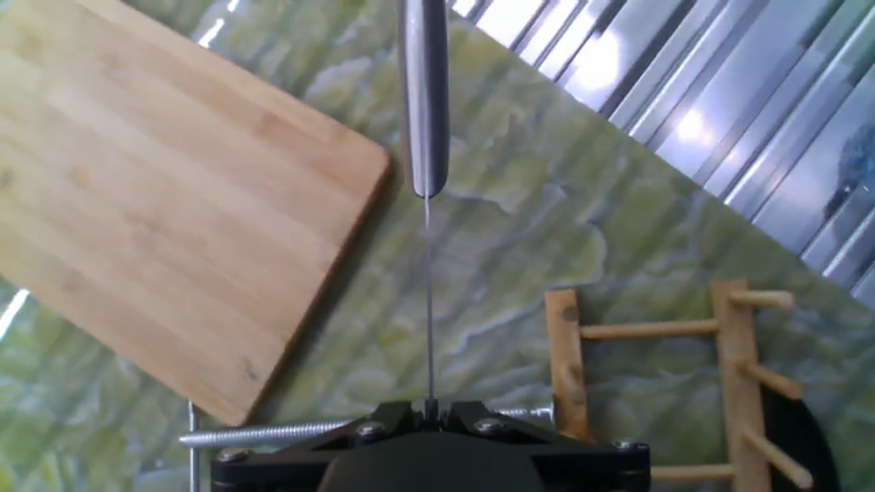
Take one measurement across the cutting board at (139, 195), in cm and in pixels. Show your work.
Physical span ~ 23.2 cm
Edges: (71, 318), (217, 57)
Apparent span = sqrt((217 - 71)**2 + (318 - 57)**2) = 299 px
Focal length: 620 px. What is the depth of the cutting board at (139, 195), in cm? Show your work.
Depth = focal length * physical span / apparent span = 620 * 23.2 / 299 = 48.1 cm
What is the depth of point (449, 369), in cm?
45.3
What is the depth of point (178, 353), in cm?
46.9
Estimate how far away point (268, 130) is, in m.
0.463
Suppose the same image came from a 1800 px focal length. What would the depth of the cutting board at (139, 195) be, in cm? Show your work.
Depth = focal length * physical span / apparent span = 1800 * 23.2 / 299 = 139.7 cm
